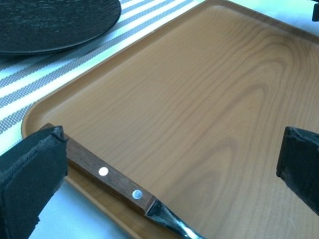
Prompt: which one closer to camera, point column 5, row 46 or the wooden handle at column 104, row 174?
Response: wooden handle at column 104, row 174

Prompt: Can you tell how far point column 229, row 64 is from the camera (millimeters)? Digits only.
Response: 267

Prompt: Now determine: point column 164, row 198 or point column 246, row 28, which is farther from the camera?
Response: point column 246, row 28

